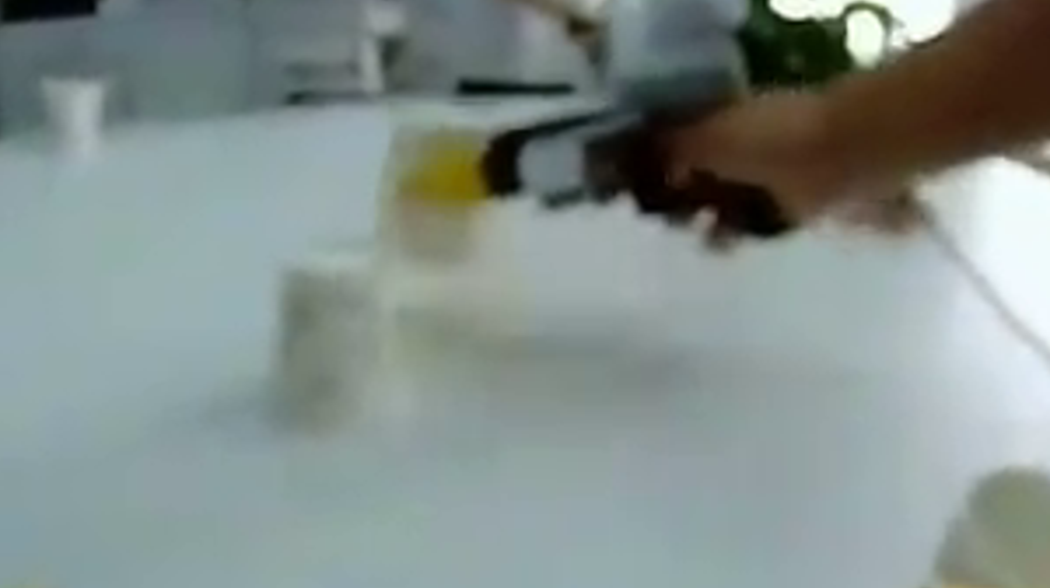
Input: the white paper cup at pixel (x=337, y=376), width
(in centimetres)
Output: 5.7 centimetres
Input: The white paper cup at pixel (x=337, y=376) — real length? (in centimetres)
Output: 8.6 centimetres
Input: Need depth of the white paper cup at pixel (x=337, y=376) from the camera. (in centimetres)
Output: 36.0 centimetres
